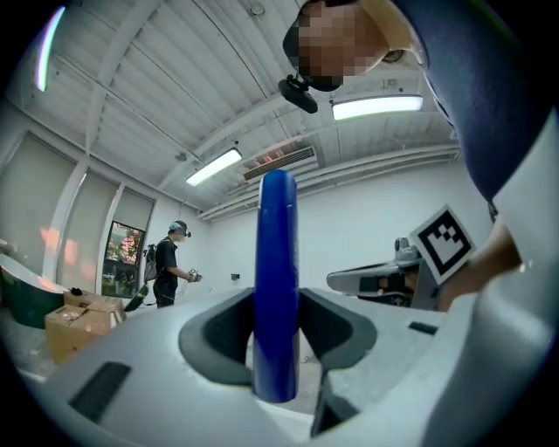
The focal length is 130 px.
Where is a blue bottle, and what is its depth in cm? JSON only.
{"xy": [275, 288], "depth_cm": 7.3}
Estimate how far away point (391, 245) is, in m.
1.64
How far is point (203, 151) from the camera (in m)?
1.61
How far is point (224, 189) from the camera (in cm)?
281.1
